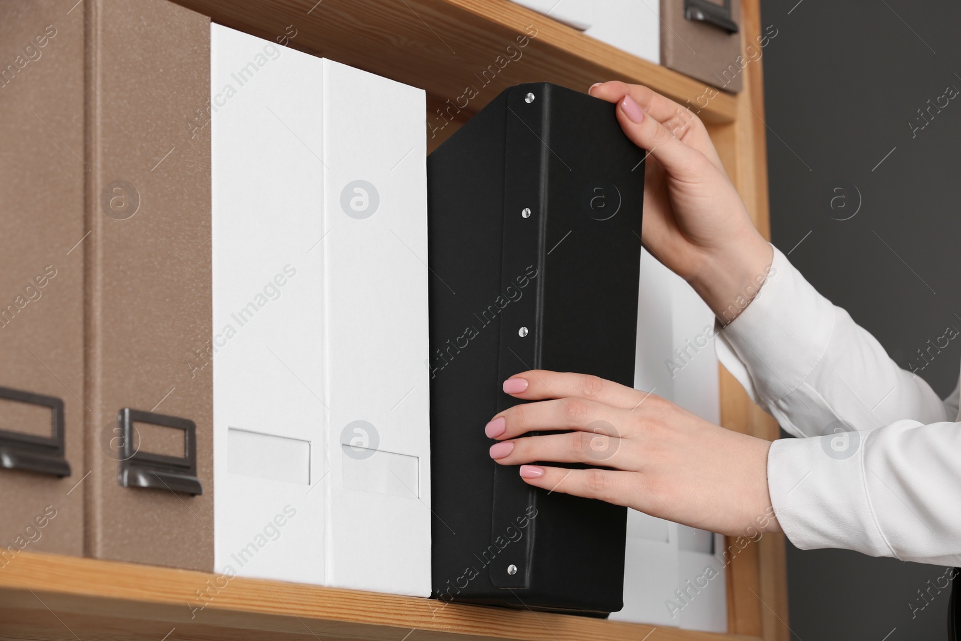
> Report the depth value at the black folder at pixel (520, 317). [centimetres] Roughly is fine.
82 cm.
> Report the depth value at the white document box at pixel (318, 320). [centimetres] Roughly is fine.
82 cm.
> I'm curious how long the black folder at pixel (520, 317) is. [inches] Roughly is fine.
12 in.
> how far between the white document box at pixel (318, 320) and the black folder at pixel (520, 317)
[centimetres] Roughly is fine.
12 cm.
